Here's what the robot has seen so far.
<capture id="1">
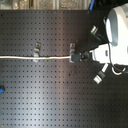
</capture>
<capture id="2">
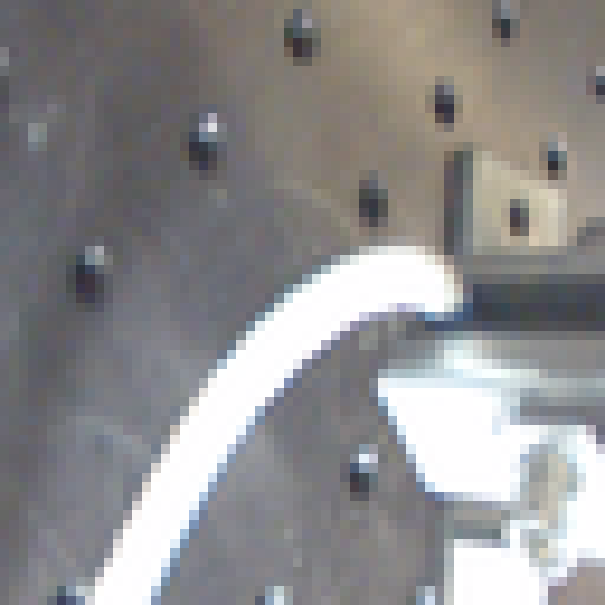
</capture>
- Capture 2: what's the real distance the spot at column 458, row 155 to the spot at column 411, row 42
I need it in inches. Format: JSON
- {"estimate_in": 0.7}
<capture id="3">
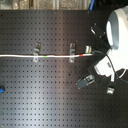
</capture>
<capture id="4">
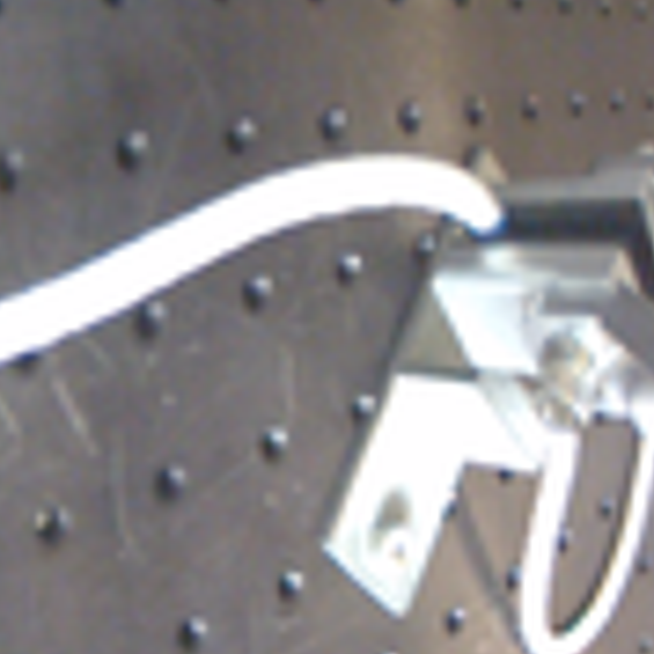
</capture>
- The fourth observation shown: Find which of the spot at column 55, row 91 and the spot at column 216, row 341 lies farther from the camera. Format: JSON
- {"estimate": "spot at column 216, row 341"}
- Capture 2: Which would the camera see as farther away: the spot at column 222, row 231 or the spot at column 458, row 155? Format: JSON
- {"estimate": "spot at column 458, row 155"}
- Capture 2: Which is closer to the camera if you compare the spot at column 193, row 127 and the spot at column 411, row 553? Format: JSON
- {"estimate": "spot at column 193, row 127"}
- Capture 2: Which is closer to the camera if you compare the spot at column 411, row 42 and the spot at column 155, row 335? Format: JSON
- {"estimate": "spot at column 155, row 335"}
